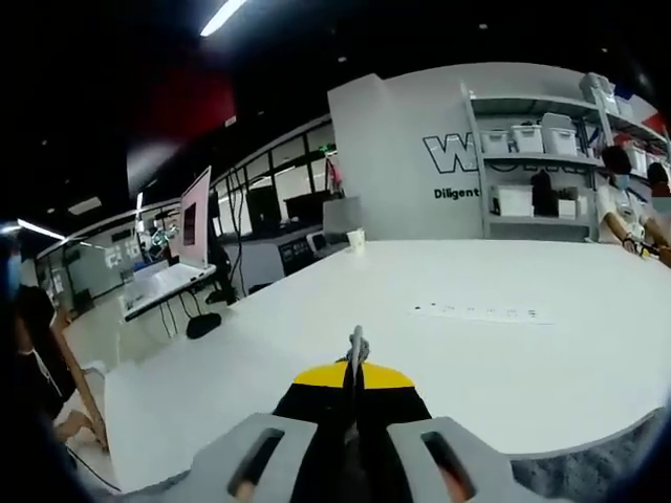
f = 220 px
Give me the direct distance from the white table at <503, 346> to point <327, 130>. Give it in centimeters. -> 394.2 centimeters
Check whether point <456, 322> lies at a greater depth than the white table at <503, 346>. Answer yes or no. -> Yes
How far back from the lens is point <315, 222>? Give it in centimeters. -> 263.2 centimeters
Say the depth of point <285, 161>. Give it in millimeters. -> 3947 millimeters
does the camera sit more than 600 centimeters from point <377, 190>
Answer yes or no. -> No
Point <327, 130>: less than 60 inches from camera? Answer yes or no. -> No
